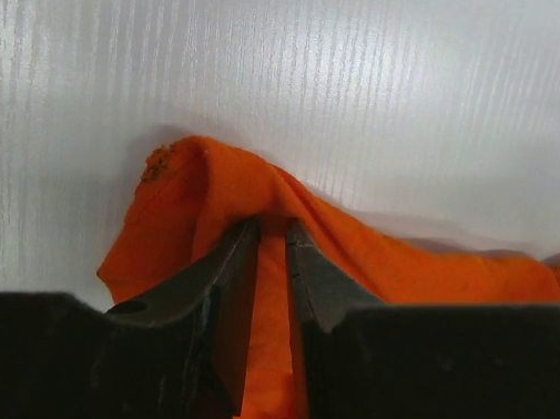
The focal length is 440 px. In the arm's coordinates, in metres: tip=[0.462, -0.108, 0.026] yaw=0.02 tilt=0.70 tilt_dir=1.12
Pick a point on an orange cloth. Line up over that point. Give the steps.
Orange cloth: pixel (201, 185)
Spot straight below the gripper: (262, 228)
Gap right in the image ≈ -0.022 m
Gap up in the image ≈ 0.019 m
Image right, in the arm's axes = (cos(yaw), sin(yaw)) = (cos(0.02), sin(0.02)) = (1.000, 0.020)
Image up, in the arm's axes = (-sin(yaw), cos(yaw)) = (-0.020, 1.000)
Move = gap right × image right + gap up × image up = -0.022 × (1.000, 0.020) + 0.019 × (-0.020, 1.000) = (-0.022, 0.019) m
Target = tip + move = (0.462, -0.108) + (-0.022, 0.019) = (0.440, -0.089) m
Distance to move = √((-0.022)² + 0.019²) = 0.029 m
Lined up before the move (within 0.02 m)? 0.029 ≥ 0.02, so no
